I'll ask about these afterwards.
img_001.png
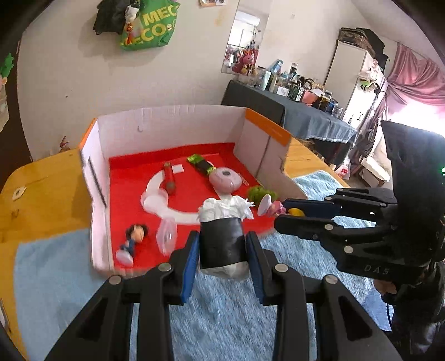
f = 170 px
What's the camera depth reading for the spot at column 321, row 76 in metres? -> approx. 1.352 m
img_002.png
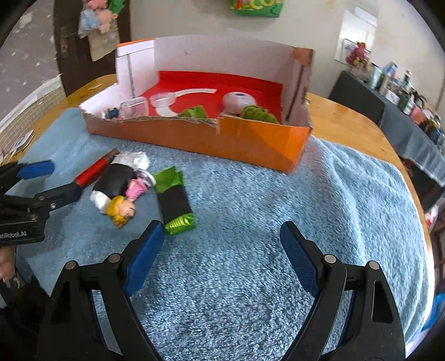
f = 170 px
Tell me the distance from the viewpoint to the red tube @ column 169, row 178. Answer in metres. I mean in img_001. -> approx. 0.256 m
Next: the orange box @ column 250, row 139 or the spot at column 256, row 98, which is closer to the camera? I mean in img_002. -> the orange box @ column 250, row 139
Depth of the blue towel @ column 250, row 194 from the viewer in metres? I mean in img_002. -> approx. 0.138 m
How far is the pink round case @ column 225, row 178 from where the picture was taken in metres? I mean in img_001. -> approx. 0.261 m
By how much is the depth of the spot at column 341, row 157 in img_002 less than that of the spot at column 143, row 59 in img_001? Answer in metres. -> 0.615 m
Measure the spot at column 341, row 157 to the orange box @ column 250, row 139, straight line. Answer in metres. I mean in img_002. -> approx. 0.122 m
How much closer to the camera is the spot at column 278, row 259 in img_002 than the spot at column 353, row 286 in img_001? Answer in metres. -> 0.073 m
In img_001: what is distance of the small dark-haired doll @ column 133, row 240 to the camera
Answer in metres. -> approx. 0.166 m
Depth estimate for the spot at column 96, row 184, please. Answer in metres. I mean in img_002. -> approx. 0.115 m
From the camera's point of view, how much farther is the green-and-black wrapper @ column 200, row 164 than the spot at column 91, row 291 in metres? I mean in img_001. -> approx. 0.176 m
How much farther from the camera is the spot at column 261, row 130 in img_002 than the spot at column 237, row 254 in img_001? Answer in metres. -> 0.023 m
